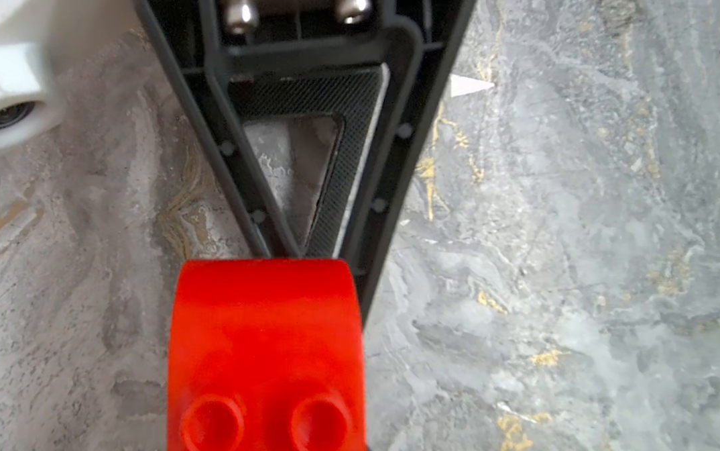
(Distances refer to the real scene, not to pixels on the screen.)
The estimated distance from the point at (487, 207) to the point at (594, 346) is 2.4in.
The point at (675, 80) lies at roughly 8.6in from the camera.
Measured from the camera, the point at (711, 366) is 7.9in away.
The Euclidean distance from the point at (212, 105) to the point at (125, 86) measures 3.7in.
